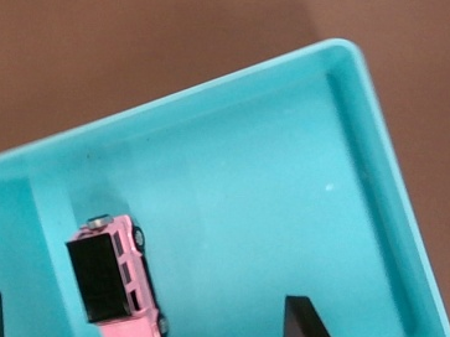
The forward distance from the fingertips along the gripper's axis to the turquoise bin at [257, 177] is 23.7 centimeters.
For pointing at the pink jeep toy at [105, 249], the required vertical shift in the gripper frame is down.
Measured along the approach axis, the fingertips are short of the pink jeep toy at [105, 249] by 21.5 centimeters.
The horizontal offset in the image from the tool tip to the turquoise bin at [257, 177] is 7.8 centimeters right.
